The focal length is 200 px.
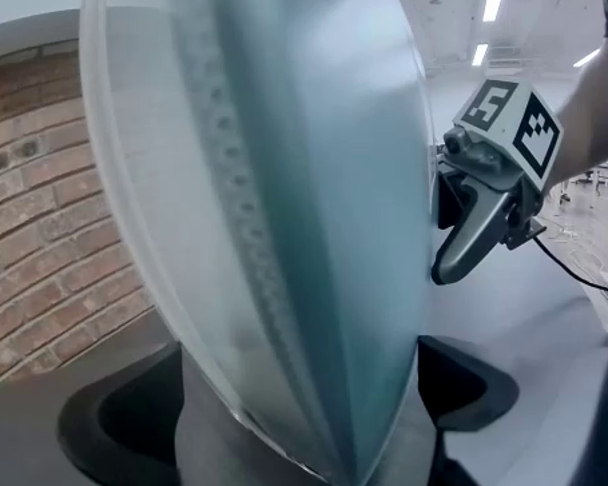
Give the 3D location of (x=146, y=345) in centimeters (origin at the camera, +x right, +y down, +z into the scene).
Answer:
(-29.5, 19.1, 29.5)

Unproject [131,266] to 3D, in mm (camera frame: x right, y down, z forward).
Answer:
(-394, 53, 377)

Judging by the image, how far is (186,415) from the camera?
16.9 cm

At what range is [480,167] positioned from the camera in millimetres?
147

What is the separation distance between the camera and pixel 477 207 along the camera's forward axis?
13.7 centimetres

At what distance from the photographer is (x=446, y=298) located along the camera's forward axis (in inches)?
10.44

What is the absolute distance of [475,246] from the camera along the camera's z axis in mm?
128

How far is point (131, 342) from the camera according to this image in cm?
30.5

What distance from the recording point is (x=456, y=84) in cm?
237.6

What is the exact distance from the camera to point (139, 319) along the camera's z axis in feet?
1.231

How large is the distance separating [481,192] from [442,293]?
0.195 meters

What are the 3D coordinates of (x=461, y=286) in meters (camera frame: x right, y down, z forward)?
(0.257, 0.070, 0.277)

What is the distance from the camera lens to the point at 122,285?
35.9 centimetres
